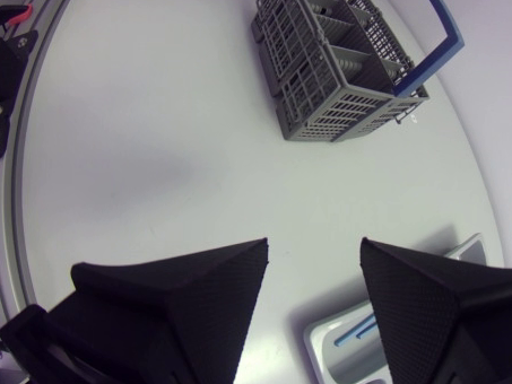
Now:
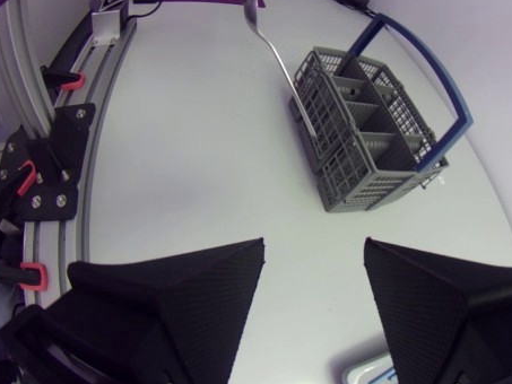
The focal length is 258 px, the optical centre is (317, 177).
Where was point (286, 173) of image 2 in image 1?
[241, 95]
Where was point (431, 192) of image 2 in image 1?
[403, 130]
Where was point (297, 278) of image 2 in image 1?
[250, 215]
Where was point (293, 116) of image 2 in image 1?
[254, 37]
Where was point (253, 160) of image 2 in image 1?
[205, 81]
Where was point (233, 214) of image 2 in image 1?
[177, 139]
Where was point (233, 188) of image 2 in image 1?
[179, 110]
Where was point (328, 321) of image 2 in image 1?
[286, 268]
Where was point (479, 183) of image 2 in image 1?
[453, 130]
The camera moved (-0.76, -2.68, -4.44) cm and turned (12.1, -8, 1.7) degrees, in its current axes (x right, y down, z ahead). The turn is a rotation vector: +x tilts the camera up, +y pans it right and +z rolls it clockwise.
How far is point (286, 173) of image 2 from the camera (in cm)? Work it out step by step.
Same point in image 1: (241, 95)
Lens distortion: too large to triangulate
Depth by eye ≈ 35.6 cm
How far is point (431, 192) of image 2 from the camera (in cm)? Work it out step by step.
Same point in image 1: (403, 130)
Lens distortion: too large to triangulate
Depth by eye ≈ 47.1 cm
